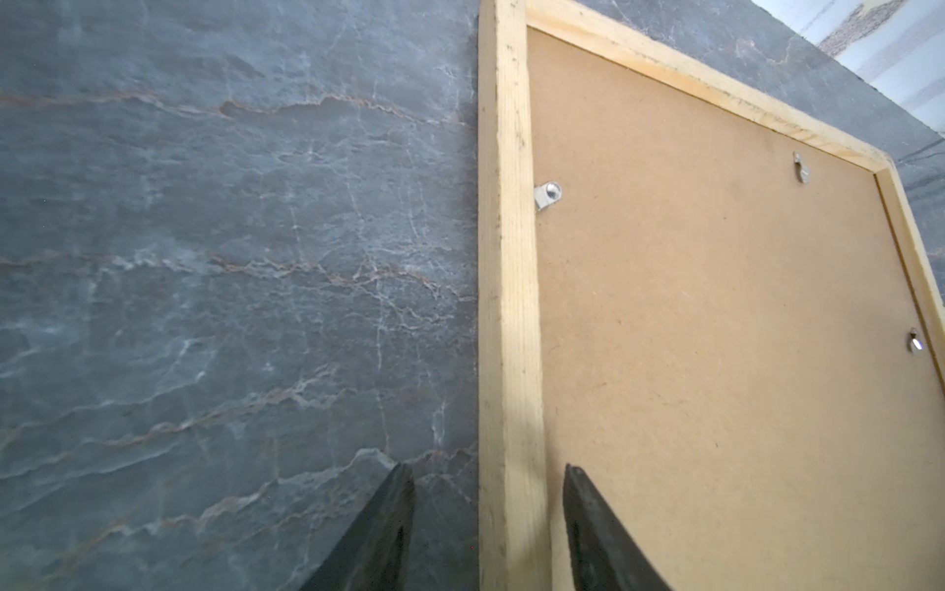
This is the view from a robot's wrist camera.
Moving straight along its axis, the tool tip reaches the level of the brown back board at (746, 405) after 5 cm.
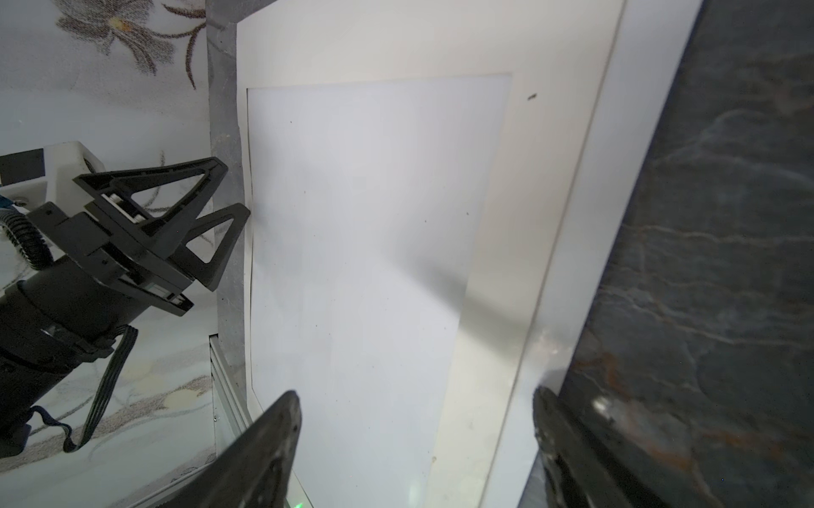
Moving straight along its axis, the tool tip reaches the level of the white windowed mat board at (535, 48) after 4 cm.
